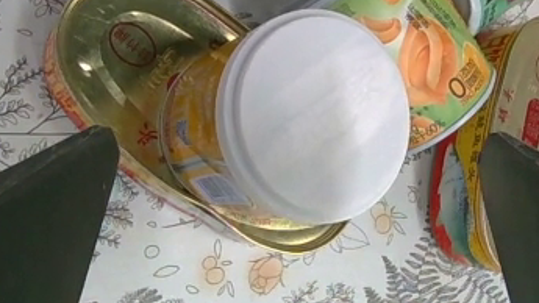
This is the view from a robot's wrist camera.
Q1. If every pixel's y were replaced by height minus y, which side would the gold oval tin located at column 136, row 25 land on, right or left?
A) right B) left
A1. B

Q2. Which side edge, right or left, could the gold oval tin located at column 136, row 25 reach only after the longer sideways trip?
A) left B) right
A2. B

